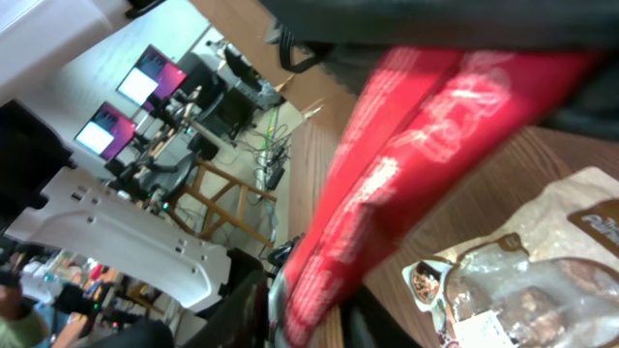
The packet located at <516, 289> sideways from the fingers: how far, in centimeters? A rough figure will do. Right by 19 centimeters
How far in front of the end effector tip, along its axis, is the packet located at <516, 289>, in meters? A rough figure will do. 0.14 meters
